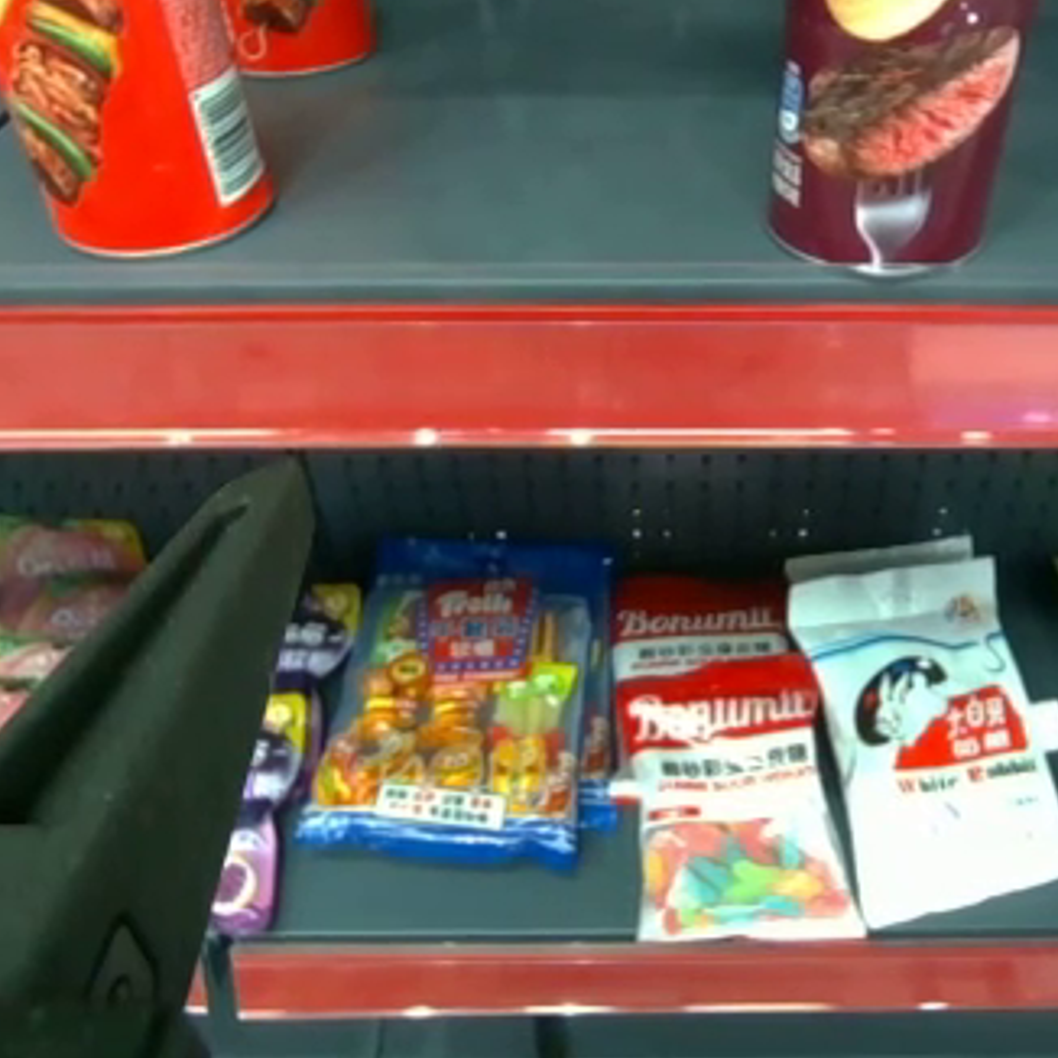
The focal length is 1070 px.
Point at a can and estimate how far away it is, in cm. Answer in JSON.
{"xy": [903, 14], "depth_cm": 26.2}
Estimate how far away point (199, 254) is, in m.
0.319
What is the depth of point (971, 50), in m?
0.266
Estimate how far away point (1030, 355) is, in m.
0.303
